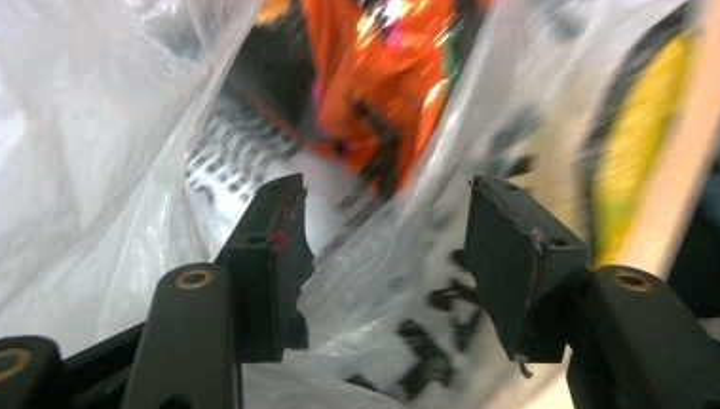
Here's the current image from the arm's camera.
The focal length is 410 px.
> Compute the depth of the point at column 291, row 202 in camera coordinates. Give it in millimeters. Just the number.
94
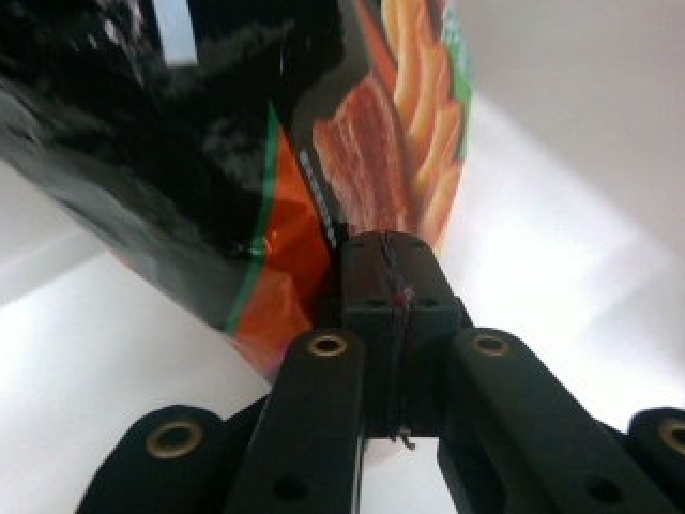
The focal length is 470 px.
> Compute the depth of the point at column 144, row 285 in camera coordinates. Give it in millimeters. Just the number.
172
